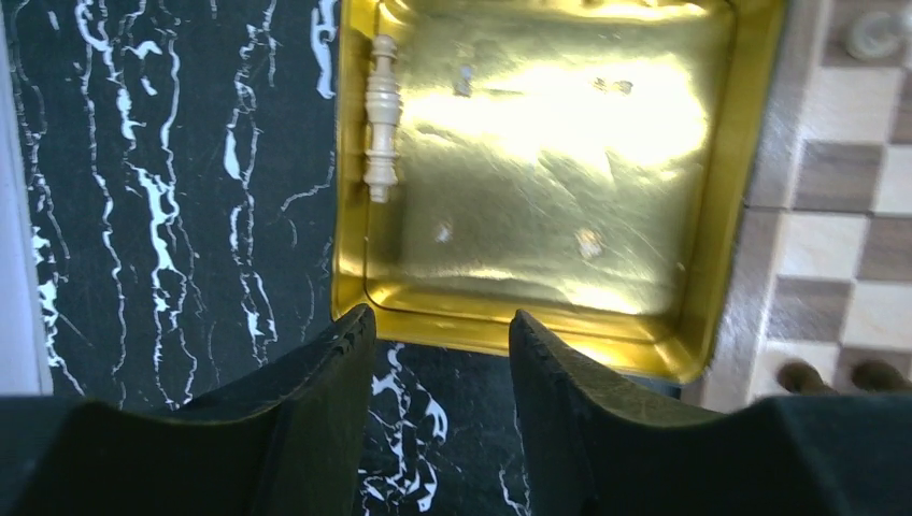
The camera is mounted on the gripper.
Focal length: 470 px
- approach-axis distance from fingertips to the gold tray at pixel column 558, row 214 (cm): 8.9
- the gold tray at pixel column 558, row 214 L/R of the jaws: right
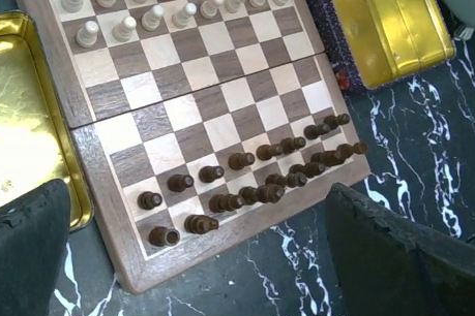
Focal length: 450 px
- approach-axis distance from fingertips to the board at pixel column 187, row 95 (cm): 20.8
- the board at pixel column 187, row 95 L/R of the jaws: left
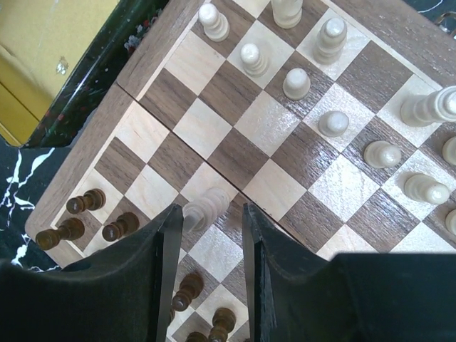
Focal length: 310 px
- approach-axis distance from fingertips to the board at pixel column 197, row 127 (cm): 7.1
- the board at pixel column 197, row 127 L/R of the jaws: left
